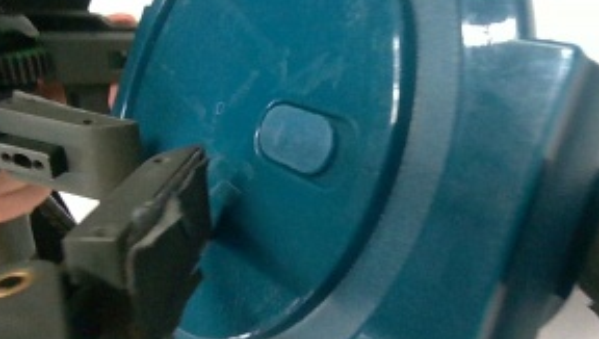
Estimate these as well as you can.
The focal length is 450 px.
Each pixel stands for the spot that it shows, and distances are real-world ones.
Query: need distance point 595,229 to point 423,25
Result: 4.3 cm.
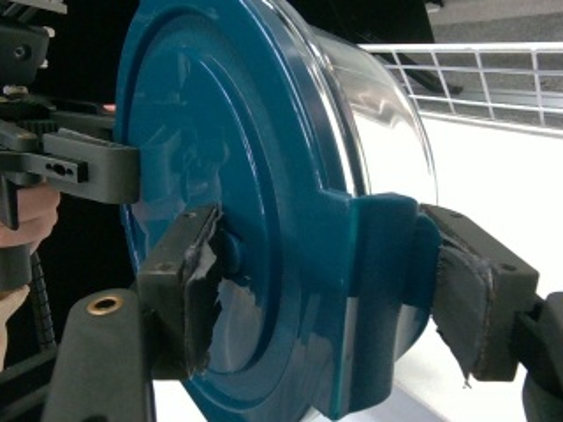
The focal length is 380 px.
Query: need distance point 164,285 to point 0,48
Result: 18.5 cm.
